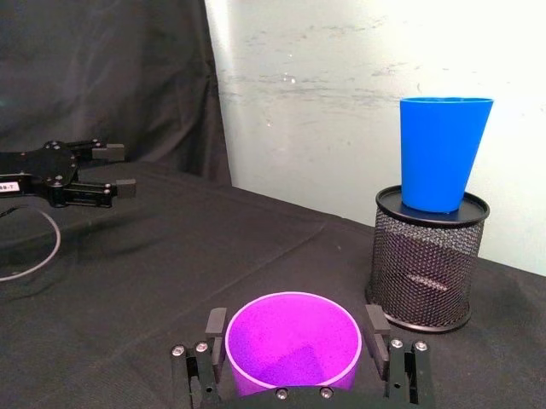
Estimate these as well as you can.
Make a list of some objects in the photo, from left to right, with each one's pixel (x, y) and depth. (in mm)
1. black mesh container: [424, 262], 248 mm
2. blue cup: [441, 137], 230 mm

